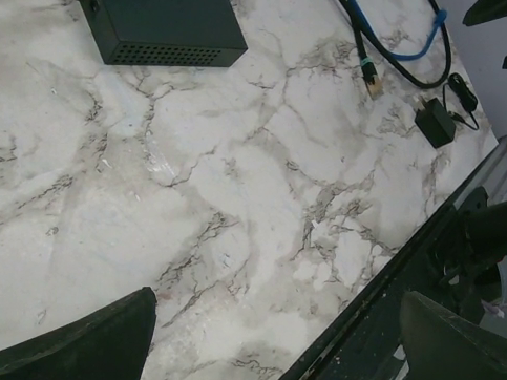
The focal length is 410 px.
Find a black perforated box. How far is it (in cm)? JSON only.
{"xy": [139, 29], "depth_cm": 24.0}
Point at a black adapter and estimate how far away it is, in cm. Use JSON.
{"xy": [435, 122], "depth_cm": 49.0}
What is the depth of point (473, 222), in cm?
48.6
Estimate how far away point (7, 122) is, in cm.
20.6
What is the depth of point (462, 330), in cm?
10.3
